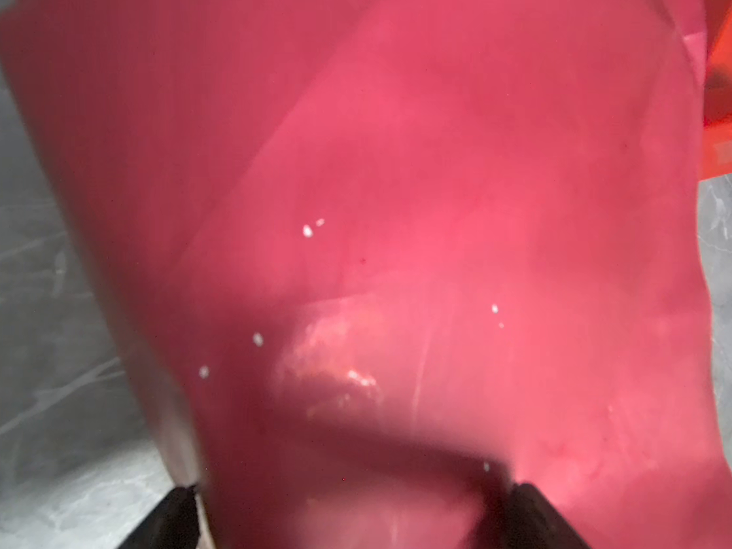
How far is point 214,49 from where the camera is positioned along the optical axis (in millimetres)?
57

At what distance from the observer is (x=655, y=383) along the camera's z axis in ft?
0.363

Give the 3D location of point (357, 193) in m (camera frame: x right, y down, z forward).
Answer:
(-0.001, -0.011, 0.065)

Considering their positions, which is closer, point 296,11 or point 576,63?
point 296,11

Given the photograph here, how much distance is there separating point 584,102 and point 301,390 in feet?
0.241

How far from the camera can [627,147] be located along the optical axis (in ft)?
0.310

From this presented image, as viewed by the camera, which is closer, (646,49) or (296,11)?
(296,11)

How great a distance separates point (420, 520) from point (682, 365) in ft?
0.267

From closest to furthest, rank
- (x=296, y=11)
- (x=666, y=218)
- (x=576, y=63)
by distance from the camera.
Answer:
(x=296, y=11)
(x=576, y=63)
(x=666, y=218)

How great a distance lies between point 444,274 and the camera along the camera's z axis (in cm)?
7.5

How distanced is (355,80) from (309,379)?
43mm

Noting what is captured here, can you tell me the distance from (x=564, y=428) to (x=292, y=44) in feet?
0.291

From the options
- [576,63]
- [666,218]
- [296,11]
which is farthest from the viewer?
[666,218]

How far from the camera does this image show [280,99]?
59mm

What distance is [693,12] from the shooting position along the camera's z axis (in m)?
0.101

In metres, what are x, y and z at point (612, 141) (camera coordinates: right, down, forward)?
(0.051, -0.026, 0.092)

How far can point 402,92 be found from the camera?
0.215 feet

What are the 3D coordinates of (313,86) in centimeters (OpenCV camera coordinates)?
(-0.7, -2.5, 6.0)

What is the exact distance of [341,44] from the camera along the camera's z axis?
0.201 ft

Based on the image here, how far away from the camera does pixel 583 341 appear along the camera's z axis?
9.6cm

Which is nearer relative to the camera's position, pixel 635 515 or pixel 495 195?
pixel 495 195

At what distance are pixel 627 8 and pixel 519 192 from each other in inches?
1.79

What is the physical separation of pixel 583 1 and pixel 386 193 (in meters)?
0.056
